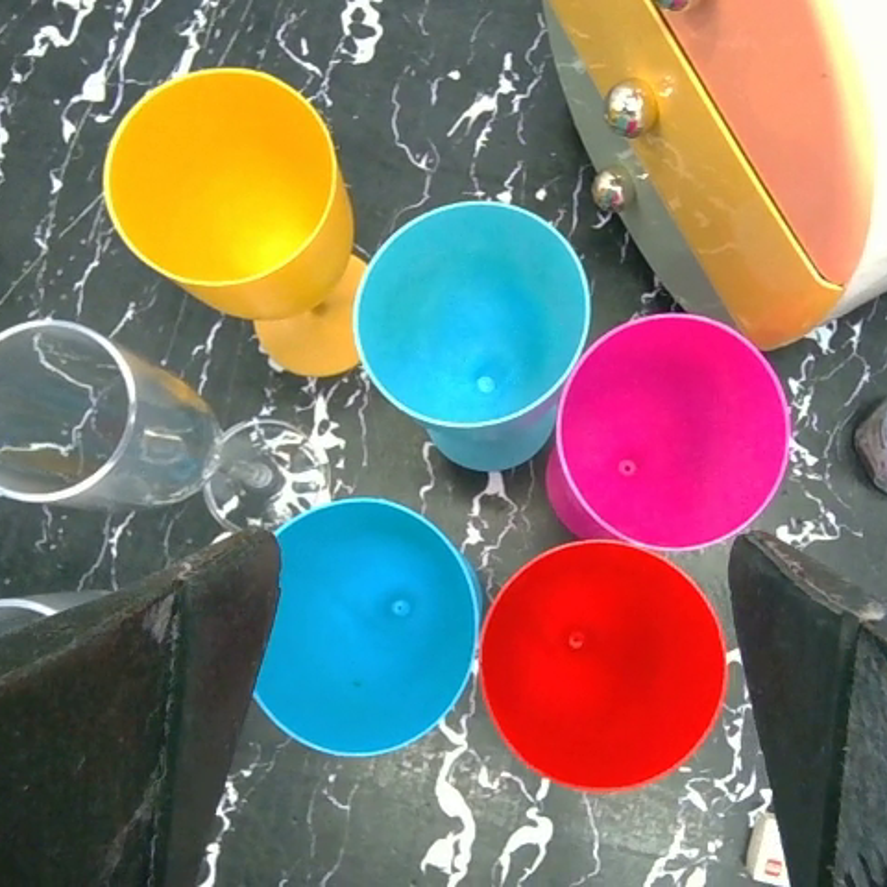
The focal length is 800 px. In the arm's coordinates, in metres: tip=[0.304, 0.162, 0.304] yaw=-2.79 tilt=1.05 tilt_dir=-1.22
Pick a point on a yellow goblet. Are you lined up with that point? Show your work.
Yellow goblet: at (228, 204)
Going straight down, the gripper lands at: (516, 567)
Error right in the picture ≈ -0.125 m
Error up in the picture ≈ 0.159 m
Picture right, in the arm's axes = (cos(yaw), sin(yaw)) = (cos(-2.79), sin(-2.79)) = (-0.939, -0.344)
Picture up, in the arm's axes = (-sin(yaw), cos(yaw)) = (0.344, -0.939)
Move = error right * picture right + error up * picture up = -0.125 * (-0.939, -0.344) + 0.159 * (0.344, -0.939) = (0.172, -0.106) m
Goal = tip + move = (0.304, 0.162) + (0.172, -0.106) = (0.476, 0.056) m
Distance to move = sqrt(0.172^2 + (-0.106)^2) = 0.202 m
Lined up (within 0.02 m)? 0.202 >= 0.02, so no
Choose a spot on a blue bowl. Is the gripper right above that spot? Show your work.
Blue bowl: at (370, 655)
Going straight down, the gripper lands at: (516, 567)
Error right in the picture ≈ -0.067 m
Error up in the picture ≈ -0.035 m
Picture right, in the arm's axes = (cos(yaw), sin(yaw)) = (cos(-2.79), sin(-2.79)) = (-0.939, -0.344)
Picture up, in the arm's axes = (-sin(yaw), cos(yaw)) = (0.344, -0.939)
Move = error right * picture right + error up * picture up = -0.067 * (-0.939, -0.344) + (-0.035) * (0.344, -0.939) = (0.051, 0.056) m
Goal = tip + move = (0.304, 0.162) + (0.051, 0.056) = (0.355, 0.218) m
Distance to move = sqrt(0.051^2 + 0.056^2) = 0.076 m
Lined up (within 0.02 m)? 0.076 >= 0.02, so no
